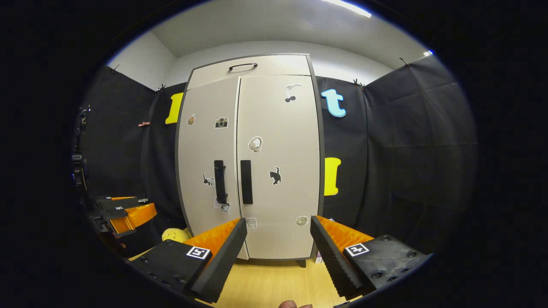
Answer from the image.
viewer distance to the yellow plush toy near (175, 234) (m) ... 0.53
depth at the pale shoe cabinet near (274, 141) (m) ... 0.40
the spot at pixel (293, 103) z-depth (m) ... 0.41
